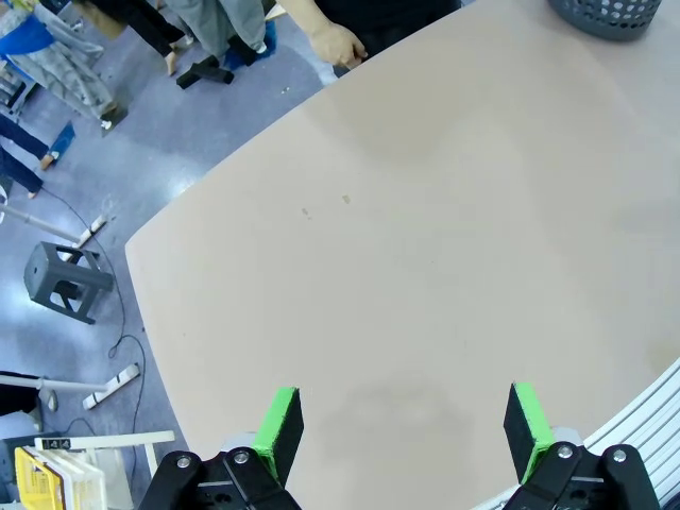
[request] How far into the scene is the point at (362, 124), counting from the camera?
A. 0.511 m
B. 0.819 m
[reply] A. 0.511 m
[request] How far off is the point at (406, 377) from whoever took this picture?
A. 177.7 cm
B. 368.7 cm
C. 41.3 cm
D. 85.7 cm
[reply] C. 41.3 cm
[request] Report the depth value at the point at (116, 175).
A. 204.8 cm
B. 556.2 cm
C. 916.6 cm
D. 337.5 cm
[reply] A. 204.8 cm
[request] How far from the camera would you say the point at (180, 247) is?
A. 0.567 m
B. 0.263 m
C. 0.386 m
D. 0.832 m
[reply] A. 0.567 m
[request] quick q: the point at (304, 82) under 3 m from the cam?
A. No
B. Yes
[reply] B. Yes
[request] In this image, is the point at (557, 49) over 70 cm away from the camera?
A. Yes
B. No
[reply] B. No
